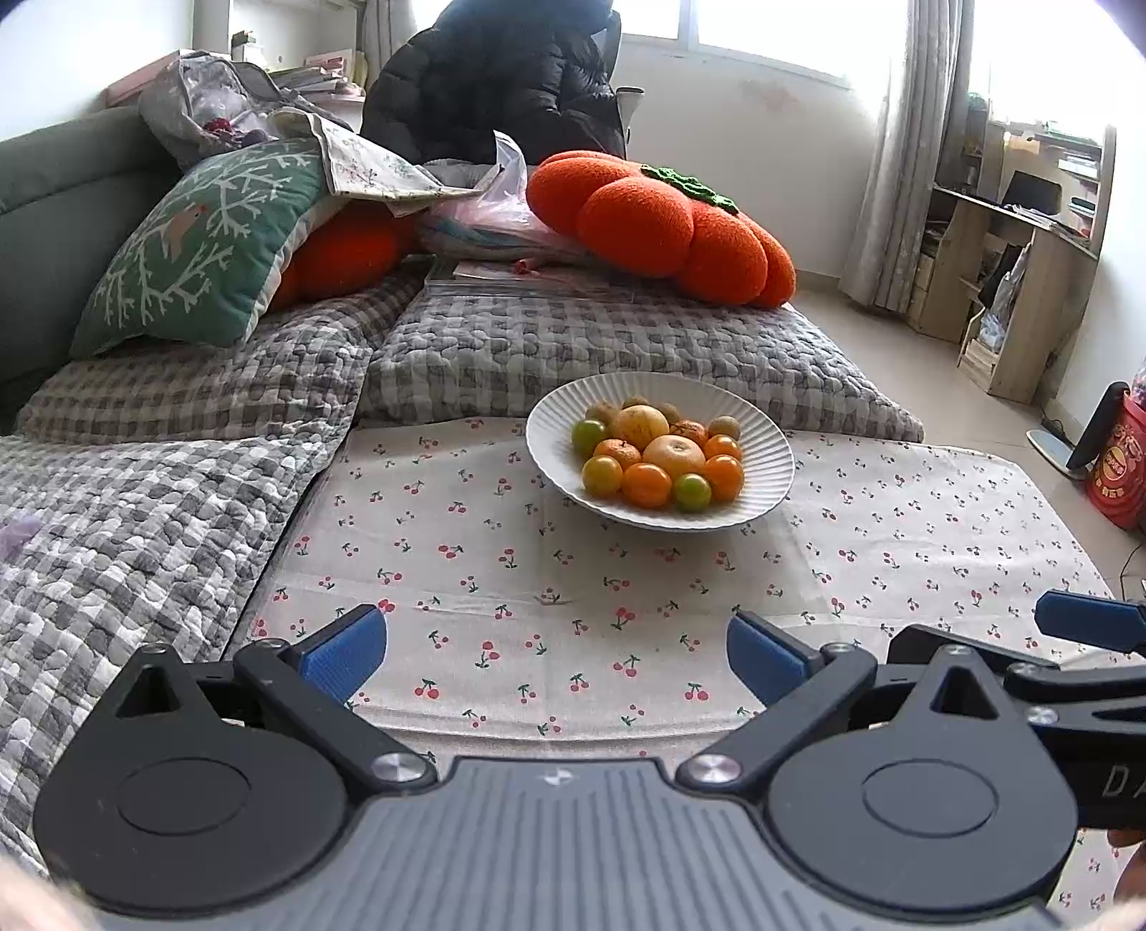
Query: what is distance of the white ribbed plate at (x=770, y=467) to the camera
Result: 0.398 meters or so.
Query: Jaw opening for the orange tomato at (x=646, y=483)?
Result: Around 0.035 meters, I'd say.
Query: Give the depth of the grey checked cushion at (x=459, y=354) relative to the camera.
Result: Somewhere near 0.476 meters.
